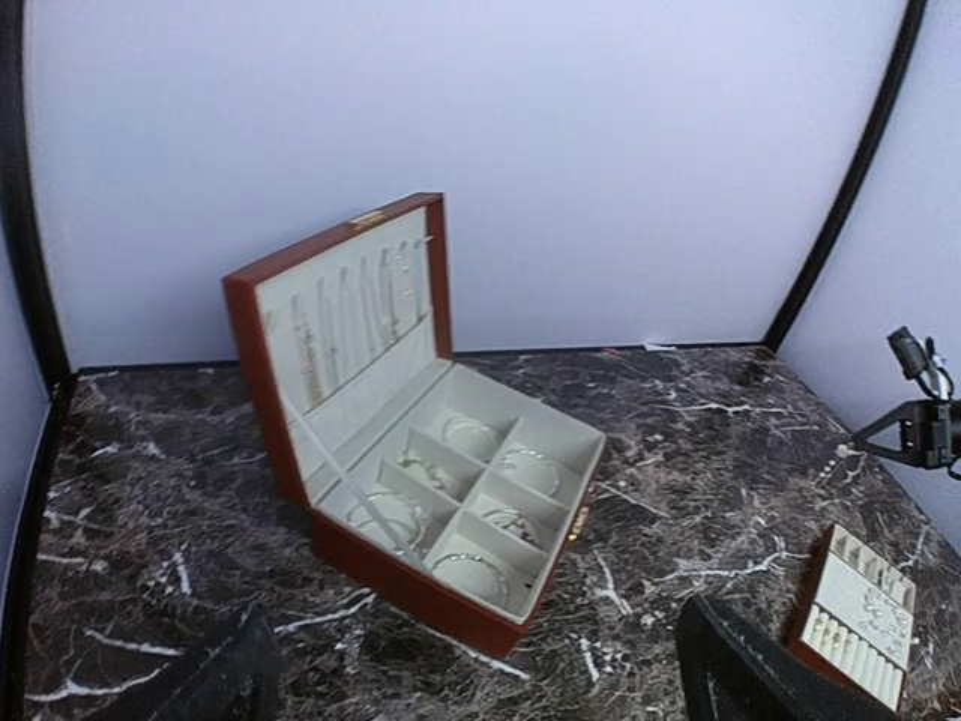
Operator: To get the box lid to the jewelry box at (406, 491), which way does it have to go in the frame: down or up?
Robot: down
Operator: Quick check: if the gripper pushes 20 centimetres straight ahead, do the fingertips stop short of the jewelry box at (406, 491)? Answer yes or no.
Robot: yes
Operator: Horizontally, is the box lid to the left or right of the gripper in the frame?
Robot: left
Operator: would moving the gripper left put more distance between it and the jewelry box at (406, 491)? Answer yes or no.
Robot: no
